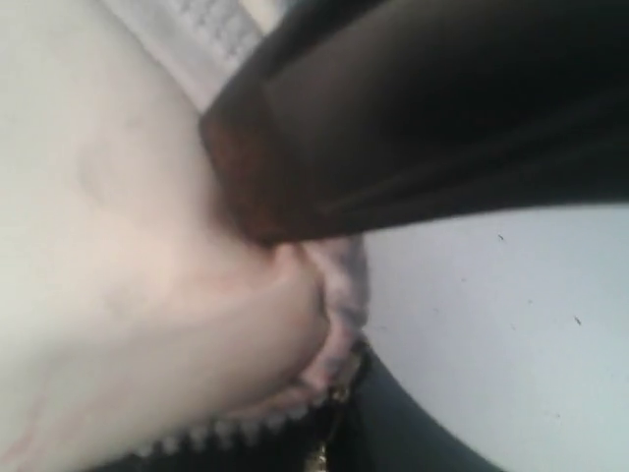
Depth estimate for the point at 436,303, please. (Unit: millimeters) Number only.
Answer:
231
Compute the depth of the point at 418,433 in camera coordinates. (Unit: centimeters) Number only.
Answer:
7.0
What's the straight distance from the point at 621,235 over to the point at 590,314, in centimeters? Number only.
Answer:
6.5
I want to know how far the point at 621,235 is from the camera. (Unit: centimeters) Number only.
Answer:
28.6
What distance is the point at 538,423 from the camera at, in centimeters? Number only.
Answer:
21.4
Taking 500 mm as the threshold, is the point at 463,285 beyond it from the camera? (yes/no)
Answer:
No
